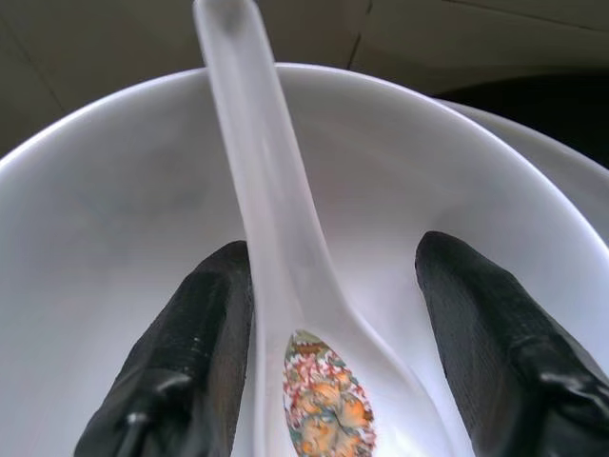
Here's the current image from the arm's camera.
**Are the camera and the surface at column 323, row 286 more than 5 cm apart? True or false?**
true

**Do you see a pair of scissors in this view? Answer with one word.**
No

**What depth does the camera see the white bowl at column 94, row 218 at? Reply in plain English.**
Its depth is about 9.9 cm.

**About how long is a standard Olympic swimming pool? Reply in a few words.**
50 meters

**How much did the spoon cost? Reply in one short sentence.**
I can't tell what the spoon cost from this photo.

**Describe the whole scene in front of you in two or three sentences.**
A white spoon with a colorful floral design rests in a round white bowl, its handle leaning over the rim. My two dark gripper fingers reach in on either side of the spoon. Behind the bowl is a dim surface with thin dark lines, and another pale rim shows at the right.

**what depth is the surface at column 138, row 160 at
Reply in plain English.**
Estimated at 9.5 cm.

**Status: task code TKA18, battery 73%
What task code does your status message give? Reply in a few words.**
TKA18

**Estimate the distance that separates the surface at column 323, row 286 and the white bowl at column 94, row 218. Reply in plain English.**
About 6.3 cm apart.

